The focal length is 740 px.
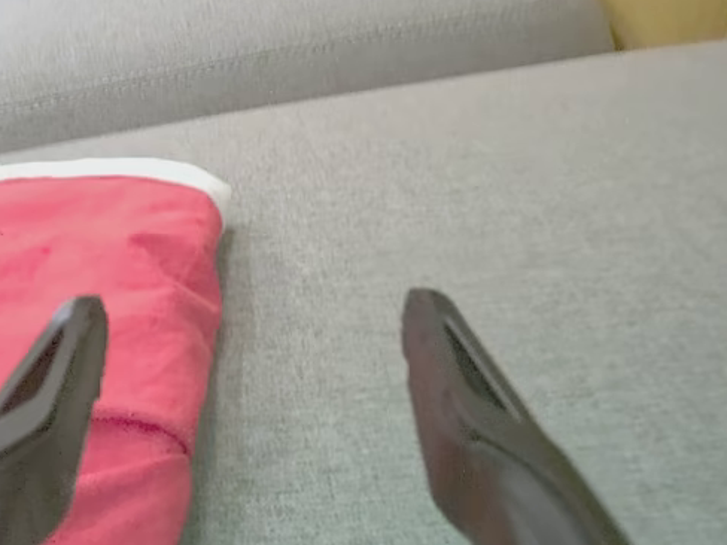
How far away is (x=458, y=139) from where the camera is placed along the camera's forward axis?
308mm

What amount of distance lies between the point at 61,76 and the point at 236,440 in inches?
15.84

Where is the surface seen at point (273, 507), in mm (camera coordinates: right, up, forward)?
(-21, -54, 170)

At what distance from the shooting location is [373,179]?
282 millimetres

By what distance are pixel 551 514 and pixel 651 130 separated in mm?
262

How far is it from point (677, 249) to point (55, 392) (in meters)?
0.205

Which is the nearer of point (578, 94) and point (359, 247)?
point (359, 247)

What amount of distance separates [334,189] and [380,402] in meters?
0.108

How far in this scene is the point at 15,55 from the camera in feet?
1.652

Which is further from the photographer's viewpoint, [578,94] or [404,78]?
[404,78]

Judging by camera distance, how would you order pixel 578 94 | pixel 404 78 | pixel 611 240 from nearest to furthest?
pixel 611 240 < pixel 578 94 < pixel 404 78

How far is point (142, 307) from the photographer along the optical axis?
17.7 centimetres

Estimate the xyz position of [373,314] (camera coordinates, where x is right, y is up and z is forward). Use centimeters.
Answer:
(0.2, -1.2, 21.8)

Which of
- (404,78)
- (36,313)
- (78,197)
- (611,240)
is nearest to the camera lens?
(36,313)

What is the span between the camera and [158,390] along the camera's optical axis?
6.42 inches

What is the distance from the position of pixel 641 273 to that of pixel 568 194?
4.6cm

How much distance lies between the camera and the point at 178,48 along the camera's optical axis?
0.505 meters

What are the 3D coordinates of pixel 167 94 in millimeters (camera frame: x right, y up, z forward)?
(-138, 125, 500)

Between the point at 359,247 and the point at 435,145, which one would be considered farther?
the point at 435,145

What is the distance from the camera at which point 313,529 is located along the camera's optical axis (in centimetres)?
16.6

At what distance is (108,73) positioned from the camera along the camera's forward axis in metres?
0.496

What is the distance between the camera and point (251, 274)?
0.770 feet

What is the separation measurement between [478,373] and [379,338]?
12.0 centimetres
